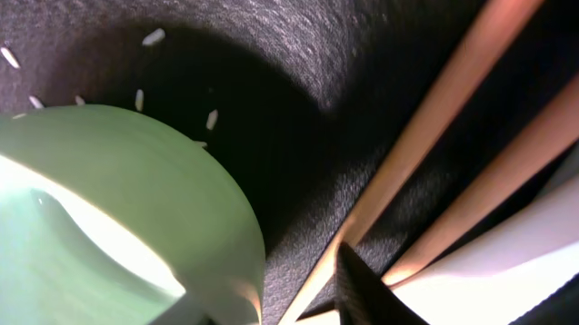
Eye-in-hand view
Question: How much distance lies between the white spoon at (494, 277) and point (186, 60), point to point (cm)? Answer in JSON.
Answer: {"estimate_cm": 10.2}

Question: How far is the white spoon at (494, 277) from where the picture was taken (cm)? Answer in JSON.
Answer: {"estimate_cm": 8.0}

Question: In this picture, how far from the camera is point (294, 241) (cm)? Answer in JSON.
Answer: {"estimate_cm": 10.4}

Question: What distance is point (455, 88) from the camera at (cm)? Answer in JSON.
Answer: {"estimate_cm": 6.6}

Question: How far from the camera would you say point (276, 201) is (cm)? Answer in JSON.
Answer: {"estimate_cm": 9.6}

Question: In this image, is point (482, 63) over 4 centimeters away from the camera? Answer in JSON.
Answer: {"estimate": true}

